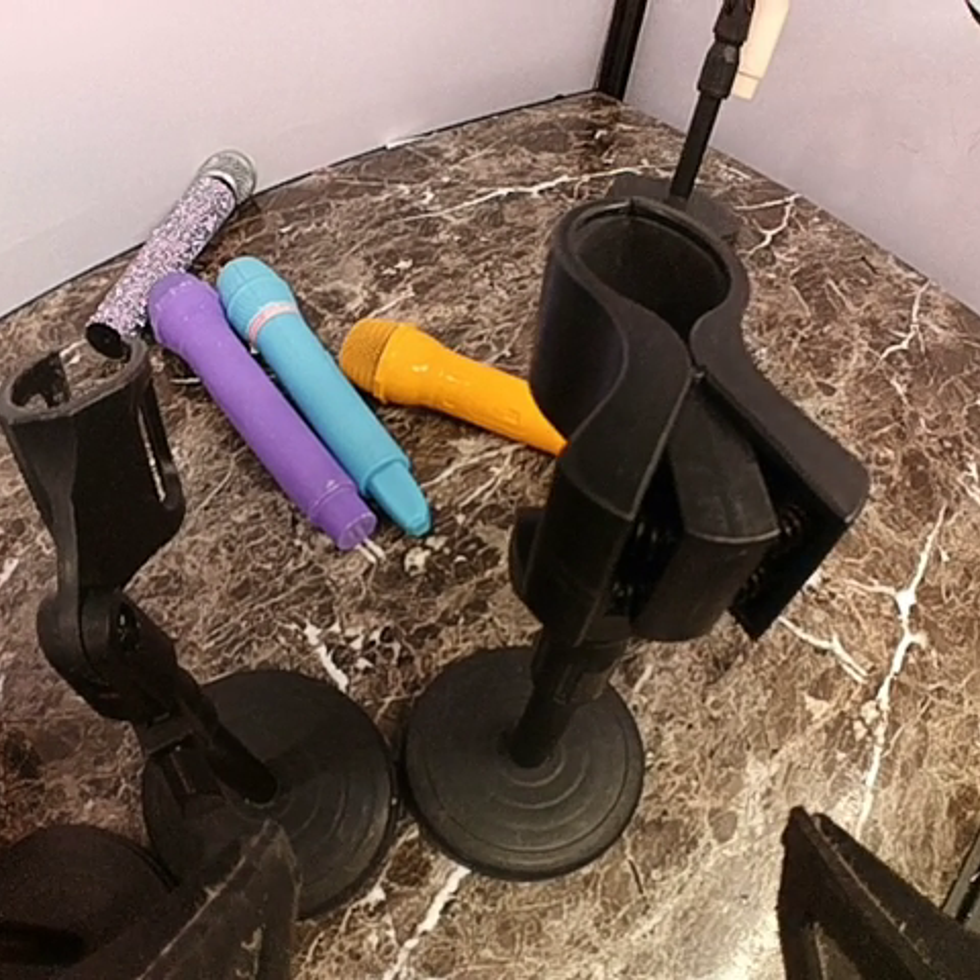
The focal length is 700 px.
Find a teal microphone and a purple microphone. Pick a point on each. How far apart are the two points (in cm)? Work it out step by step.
Teal microphone: at (260, 305), depth: about 40.1 cm
Purple microphone: at (186, 317), depth: about 38.8 cm
Offset in the image plane: about 4.5 cm
Depth offset = 40.1 - 38.8 = 1.3 cm
Total distance = sqrt(offset in the image plane^2 + depth offset^2) = sqrt(4.5^2 + 1.3^2) = 4.7 cm
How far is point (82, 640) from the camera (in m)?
0.12
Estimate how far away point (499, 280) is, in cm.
50.7
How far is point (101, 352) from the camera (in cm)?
40.5
